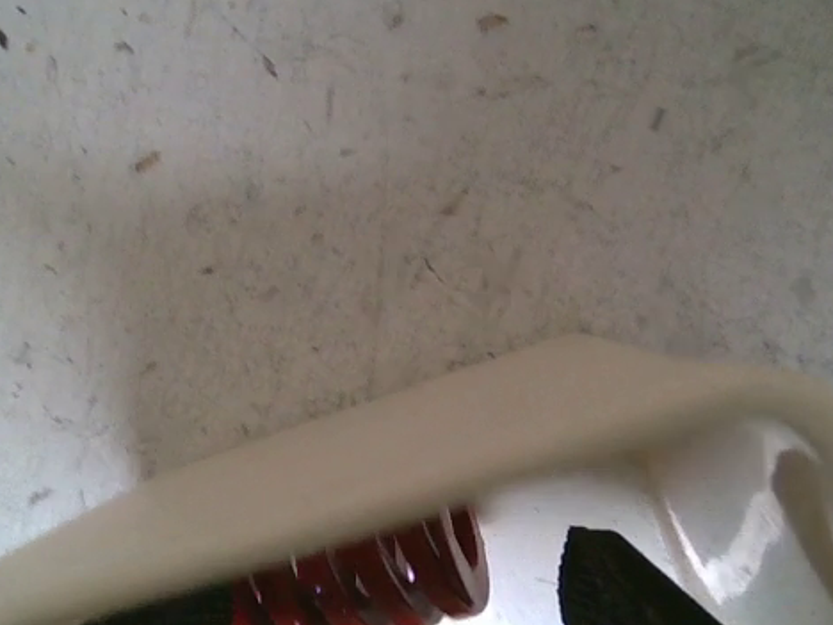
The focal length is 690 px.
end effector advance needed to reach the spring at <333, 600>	0.7 cm
